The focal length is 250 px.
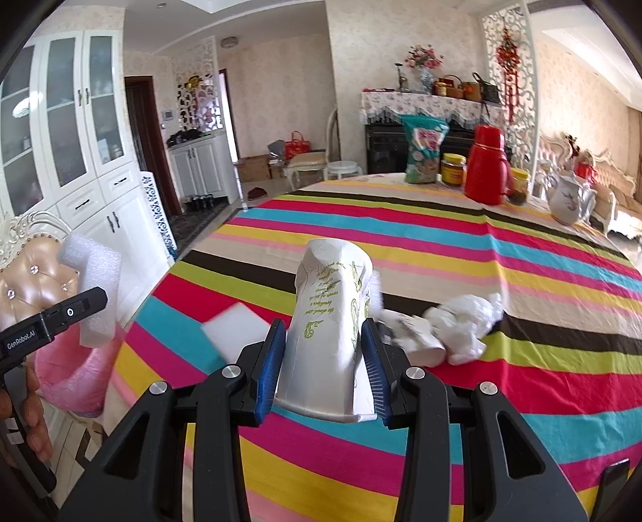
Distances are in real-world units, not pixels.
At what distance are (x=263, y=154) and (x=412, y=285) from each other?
4291 mm

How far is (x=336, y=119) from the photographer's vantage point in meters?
2.511

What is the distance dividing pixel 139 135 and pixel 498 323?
144.23 inches

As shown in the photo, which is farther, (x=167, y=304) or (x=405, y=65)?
(x=405, y=65)

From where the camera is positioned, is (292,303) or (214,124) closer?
(292,303)

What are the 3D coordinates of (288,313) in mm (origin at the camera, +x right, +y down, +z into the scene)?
(-49, 68, 346)

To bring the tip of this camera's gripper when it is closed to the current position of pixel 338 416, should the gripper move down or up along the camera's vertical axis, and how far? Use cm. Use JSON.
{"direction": "down", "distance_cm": 2.1}

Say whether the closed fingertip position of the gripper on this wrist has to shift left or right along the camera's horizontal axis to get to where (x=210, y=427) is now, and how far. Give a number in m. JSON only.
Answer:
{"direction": "left", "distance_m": 0.031}

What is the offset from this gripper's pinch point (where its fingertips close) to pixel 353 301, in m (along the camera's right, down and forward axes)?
(0.013, -0.020, -0.019)

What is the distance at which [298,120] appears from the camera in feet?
11.723

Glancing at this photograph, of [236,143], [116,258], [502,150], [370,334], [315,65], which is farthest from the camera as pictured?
[236,143]

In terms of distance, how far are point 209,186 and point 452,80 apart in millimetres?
3264

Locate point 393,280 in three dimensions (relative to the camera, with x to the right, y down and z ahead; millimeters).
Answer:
(111, 25, 384)

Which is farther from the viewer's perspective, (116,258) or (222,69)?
(222,69)

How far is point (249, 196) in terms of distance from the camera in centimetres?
321.5

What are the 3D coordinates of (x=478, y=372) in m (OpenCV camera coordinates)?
(0.182, 0.125, 0.229)

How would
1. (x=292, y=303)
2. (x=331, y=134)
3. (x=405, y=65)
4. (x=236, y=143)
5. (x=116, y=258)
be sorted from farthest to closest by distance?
1. (x=236, y=143)
2. (x=331, y=134)
3. (x=405, y=65)
4. (x=292, y=303)
5. (x=116, y=258)

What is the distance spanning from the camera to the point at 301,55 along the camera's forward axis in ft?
9.443

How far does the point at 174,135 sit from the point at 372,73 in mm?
2679

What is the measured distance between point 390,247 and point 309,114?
3.899 m

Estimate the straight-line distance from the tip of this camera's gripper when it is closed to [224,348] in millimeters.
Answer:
161

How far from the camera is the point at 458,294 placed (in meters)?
0.341

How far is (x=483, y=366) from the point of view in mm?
233

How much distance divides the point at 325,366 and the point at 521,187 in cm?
84.7

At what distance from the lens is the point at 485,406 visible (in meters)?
0.053

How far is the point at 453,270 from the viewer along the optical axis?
0.387 meters

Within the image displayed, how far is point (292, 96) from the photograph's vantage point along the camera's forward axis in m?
3.329
